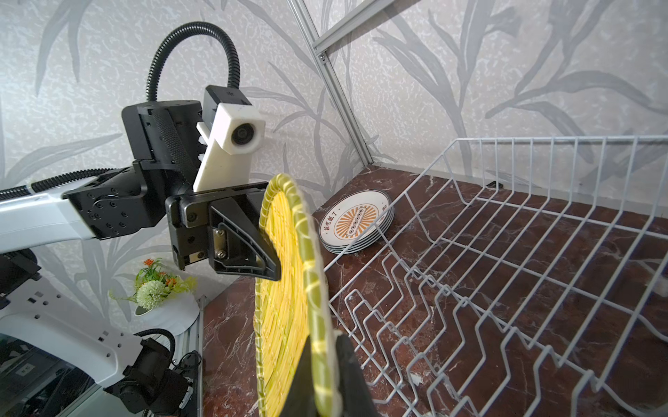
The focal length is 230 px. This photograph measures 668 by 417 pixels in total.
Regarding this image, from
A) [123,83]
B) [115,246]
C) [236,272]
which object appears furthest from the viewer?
[115,246]

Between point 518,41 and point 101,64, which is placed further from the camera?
point 101,64

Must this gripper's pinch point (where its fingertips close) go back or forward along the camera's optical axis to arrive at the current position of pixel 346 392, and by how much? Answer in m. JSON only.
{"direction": "back", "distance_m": 0.030}

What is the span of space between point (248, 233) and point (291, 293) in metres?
0.06

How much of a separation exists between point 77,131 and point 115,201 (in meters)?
0.53

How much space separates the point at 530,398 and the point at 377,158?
0.73m

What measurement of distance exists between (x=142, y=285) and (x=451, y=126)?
2.795 ft

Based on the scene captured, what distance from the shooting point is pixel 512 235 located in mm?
392

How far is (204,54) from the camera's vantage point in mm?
633

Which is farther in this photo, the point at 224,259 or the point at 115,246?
the point at 115,246

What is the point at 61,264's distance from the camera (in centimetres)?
61.2

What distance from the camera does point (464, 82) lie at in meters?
0.45

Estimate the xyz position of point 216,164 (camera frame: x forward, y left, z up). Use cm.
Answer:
(20.2, 9.4, 3.7)

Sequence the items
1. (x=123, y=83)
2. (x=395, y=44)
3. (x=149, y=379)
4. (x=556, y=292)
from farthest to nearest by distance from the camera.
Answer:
(x=123, y=83), (x=395, y=44), (x=149, y=379), (x=556, y=292)

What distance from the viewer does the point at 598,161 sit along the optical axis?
14.20 inches

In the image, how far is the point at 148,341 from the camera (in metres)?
0.45

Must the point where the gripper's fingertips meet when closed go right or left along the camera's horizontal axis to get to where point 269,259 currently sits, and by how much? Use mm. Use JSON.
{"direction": "left", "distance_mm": 44}

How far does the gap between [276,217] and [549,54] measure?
0.45 m

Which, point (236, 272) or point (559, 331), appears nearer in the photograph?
point (236, 272)

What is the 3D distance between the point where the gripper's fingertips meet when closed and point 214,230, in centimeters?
14.7

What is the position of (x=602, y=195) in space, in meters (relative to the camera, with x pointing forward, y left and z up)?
(0.374, -0.442, 0.022)

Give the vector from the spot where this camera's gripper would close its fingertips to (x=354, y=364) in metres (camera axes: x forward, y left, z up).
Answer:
(-0.020, -0.008, 0.005)

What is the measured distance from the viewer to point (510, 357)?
28.3cm

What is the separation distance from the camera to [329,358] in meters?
0.06

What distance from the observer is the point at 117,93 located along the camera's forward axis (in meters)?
0.58

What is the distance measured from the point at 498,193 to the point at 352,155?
1.695ft

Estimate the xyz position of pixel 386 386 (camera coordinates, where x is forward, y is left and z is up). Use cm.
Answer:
(32.5, -8.4, -22.8)
